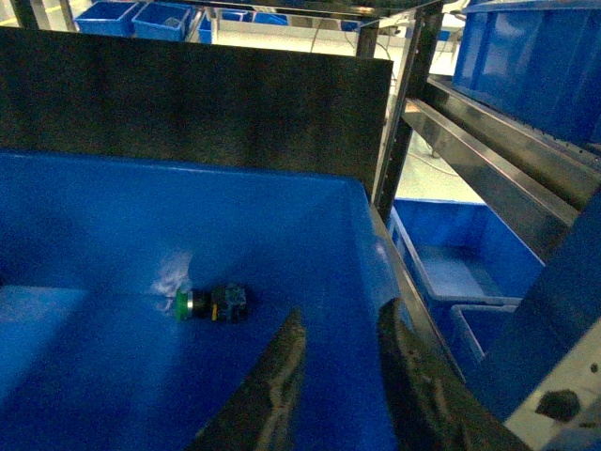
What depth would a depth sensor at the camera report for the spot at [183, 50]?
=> ~33.5 centimeters
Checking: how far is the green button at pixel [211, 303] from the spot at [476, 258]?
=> ~99.6 centimeters
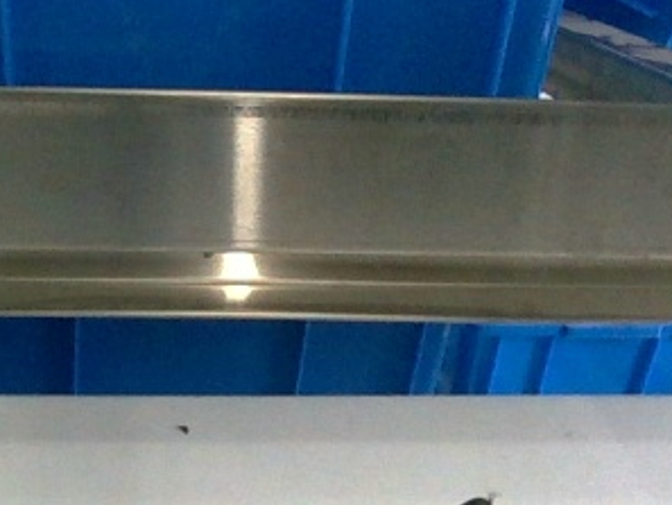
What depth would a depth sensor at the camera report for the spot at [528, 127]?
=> ~36.4 centimeters
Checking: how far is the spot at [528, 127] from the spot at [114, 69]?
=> ~16.4 centimeters
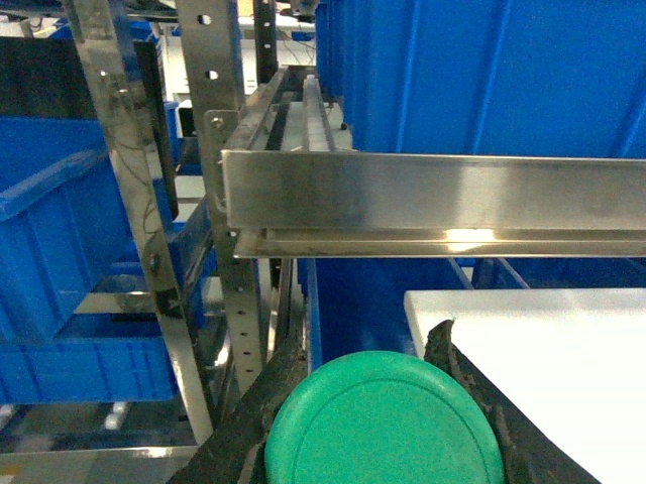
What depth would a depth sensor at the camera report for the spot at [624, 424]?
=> ~35.6 centimeters
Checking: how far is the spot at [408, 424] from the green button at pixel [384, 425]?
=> ~0.4 centimeters
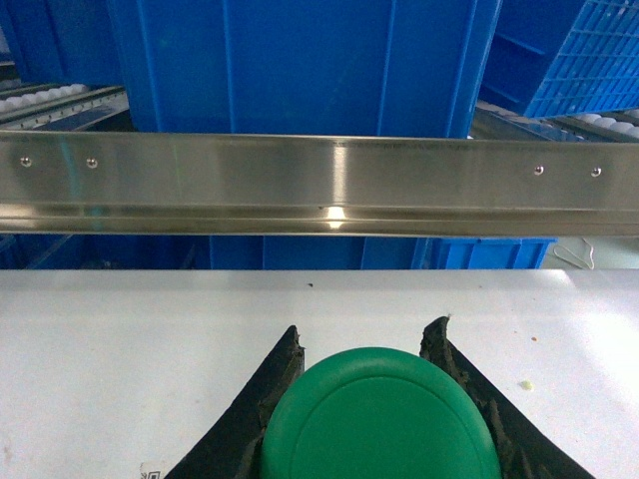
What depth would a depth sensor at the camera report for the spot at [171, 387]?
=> ~34.9 centimeters
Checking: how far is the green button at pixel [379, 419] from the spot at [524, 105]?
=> ~67.1 centimeters
